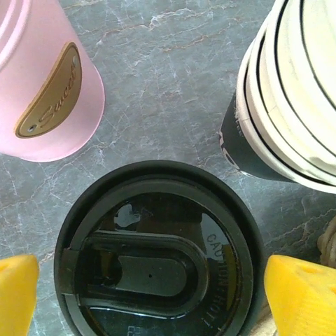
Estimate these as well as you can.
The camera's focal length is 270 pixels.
Who's farther from the camera here, the spot at pixel (37, 102) or the spot at pixel (177, 201)?
Answer:
the spot at pixel (37, 102)
Can you measure the takeout coffee @ (156, 252) to the spot at pixel (270, 101)?
Answer:
69 mm
The spot at pixel (312, 154) to the spot at pixel (177, 201), how far?
Answer:
50 mm
Need to know the nearer one: the takeout coffee @ (156, 252) or the spot at pixel (327, 306).
Answer:
the spot at pixel (327, 306)
How far away from the viewer does the spot at pixel (92, 95) sit?
Answer:
195 mm
What depth would a depth sensor at the camera report for the spot at pixel (312, 154)?
Answer:
96 mm
How far does the camera sit from the spot at pixel (270, 101)?
Answer:
99 mm
How much distance separates the camera from the spot at pixel (129, 323)?
Answer:
108 mm
